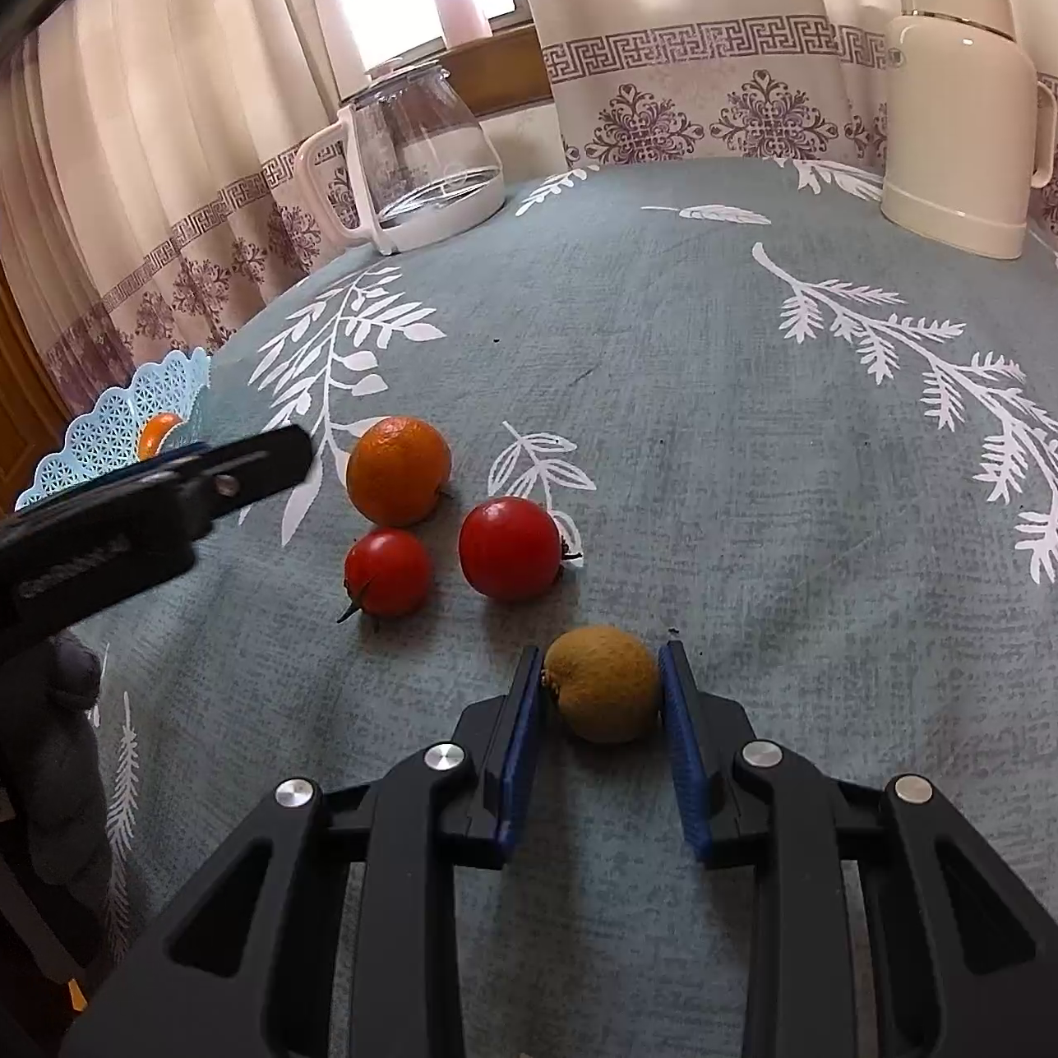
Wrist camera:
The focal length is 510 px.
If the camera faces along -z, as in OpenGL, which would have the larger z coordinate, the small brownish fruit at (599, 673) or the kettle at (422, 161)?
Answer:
The small brownish fruit
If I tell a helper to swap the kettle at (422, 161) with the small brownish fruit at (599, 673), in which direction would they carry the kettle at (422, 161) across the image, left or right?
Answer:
Right
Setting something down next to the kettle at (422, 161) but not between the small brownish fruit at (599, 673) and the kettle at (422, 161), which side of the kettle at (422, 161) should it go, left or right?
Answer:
Left
